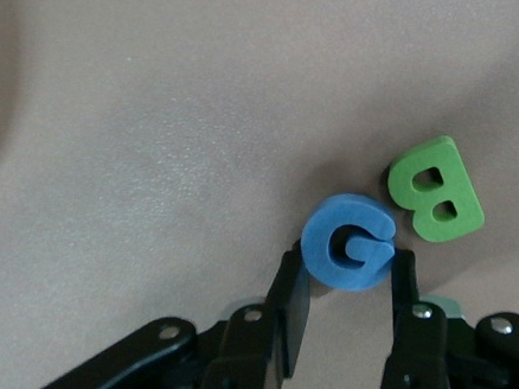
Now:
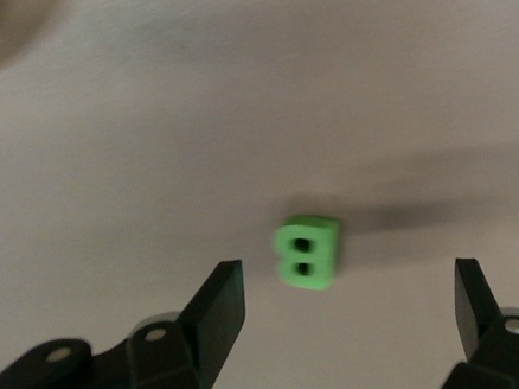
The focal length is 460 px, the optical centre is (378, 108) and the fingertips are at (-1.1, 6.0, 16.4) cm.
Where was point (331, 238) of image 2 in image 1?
[457, 155]
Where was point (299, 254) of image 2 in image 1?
[432, 192]
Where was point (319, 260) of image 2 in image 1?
[458, 189]
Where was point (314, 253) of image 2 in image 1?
[447, 183]
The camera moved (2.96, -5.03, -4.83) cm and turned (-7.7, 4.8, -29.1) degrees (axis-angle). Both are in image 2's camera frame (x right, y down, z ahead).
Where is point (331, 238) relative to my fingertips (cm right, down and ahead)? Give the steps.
In image 1: (457, 155)
Lens distortion: small
Without the rotation = (457, 155) rotated by (7.7, -4.8, 29.1) degrees = (402, 118)
Parallax in y = 118 - 238 = -120 px
Pixels from centre = 118 - 108 = 10 px
Depth = (focal length * move down - pixels from centre * move ahead) / parallax = (460 * (-5.03) - 10 * (-4.83)) / (-120) = (-2313.8 - (-48.3)) / (-120) = -2265.5 / (-120) = 18.9 cm
Right of the camera = (x - centre x) * depth / focal length = (331 - 378) * 18.9 / 460 = -1.9 cm
Down from the camera = (y - centre y) * depth / focal length = (238 - 108) * 18.9 / 460 = 5.3 cm
Offset = (right, down, depth) - fingertips = (-1.9, 5.3, 18.9) - (-1.1, 6.0, 16.4) = (-0.8, -0.7, 2.5) cm
Between the fingers? no
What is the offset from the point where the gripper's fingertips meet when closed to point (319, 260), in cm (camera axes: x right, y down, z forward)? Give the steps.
In image 1: (458, 189)
Lens distortion: small
Without the rotation = (458, 189) rotated by (7.7, -4.8, 29.1) degrees = (386, 147)
Parallax in y = 147 - 260 = -113 px
Pixels from centre = 147 - 108 = 39 px
Depth = (focal length * move down - pixels from centre * move ahead) / parallax = (460 * (-5.03) - 39 * (-4.83)) / (-113) = (-2313.8 - (-188.37)) / (-113) = -2125.43 / (-113) = 18.8 cm
Right of the camera = (x - centre x) * depth / focal length = (319 - 378) * 18.8 / 460 = -2.4 cm
Down from the camera = (y - centre y) * depth / focal length = (260 - 108) * 18.8 / 460 = 6.2 cm
Offset = (right, down, depth) - fingertips = (-2.4, 6.2, 18.8) - (-1.1, 6.0, 16.4) = (-1.3, 0.2, 2.4) cm
Between the fingers? no
